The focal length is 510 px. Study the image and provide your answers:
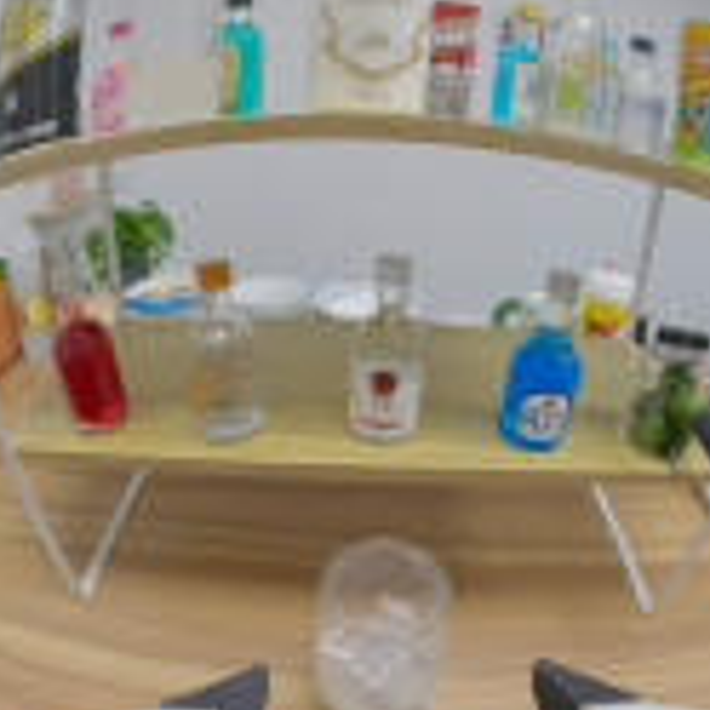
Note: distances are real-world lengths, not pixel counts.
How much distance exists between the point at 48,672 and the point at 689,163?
0.525m

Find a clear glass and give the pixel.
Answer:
(380, 638)

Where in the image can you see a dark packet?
(42, 42)

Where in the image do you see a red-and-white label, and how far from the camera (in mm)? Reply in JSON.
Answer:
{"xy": [386, 397], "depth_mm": 253}

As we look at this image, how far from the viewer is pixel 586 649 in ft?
0.977

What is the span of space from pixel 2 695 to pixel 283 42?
206.7 cm

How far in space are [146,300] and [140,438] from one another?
0.411m

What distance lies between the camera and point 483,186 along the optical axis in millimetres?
1899

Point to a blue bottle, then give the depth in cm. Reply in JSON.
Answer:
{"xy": [541, 380], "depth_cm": 24.6}

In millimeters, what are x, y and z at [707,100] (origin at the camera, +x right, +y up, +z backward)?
(168, 138, -176)

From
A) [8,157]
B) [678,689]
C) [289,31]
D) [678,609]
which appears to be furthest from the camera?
[289,31]

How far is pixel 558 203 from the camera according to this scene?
6.253 feet

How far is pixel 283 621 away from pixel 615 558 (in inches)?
11.65

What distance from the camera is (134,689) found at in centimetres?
26.5

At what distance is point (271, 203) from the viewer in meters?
1.968

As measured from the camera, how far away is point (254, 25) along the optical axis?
0.277m

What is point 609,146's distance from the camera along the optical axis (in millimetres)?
176

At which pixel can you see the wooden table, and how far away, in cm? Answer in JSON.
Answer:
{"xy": [8, 621], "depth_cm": 29.7}

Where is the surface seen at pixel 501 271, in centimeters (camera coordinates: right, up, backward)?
(61.1, 36.8, -205.6)

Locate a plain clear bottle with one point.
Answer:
(226, 357)

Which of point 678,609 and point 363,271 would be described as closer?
point 678,609

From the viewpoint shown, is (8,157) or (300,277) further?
(300,277)

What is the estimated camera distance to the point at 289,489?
18.29 inches
